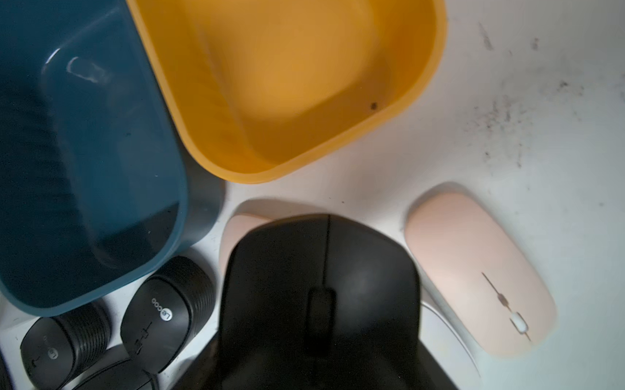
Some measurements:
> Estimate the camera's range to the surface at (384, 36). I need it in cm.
19.2
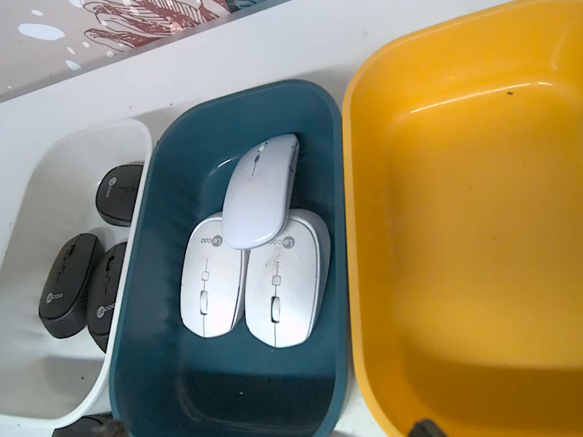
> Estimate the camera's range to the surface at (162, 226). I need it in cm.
32.1
